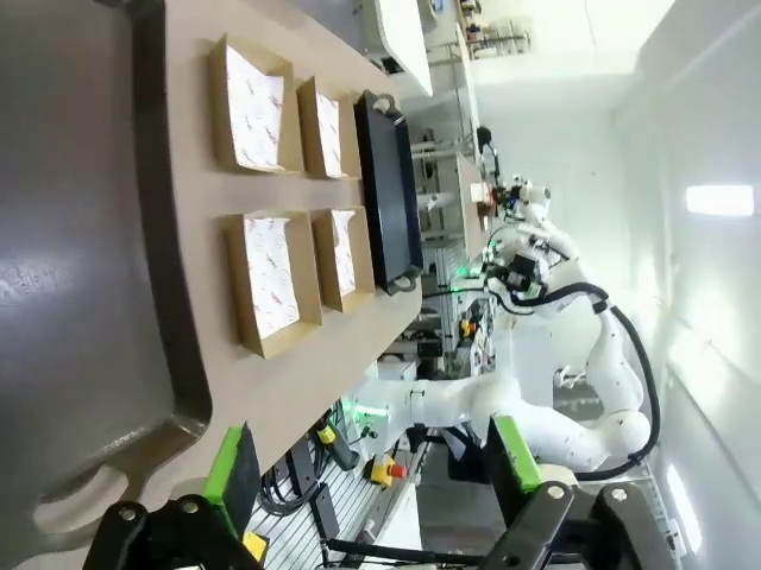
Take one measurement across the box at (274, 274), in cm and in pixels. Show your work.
Physical size ~ 15.4 cm
Opposite edges: (266, 210), (284, 351)
Size in pixels = sqrt((284 - 266)**2 + (351 - 210)**2) = 142 px
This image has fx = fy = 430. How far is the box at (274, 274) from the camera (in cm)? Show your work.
Distance from the camera = focal length * physical size / size in pixels = 430 * 15.4 / 142 = 46.6 cm
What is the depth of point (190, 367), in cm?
32.6
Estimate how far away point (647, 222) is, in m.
3.333
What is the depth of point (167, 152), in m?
0.294
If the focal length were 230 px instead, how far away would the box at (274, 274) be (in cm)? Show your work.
Distance from the camera = focal length * physical size / size in pixels = 230 * 15.4 / 142 = 24.9 cm
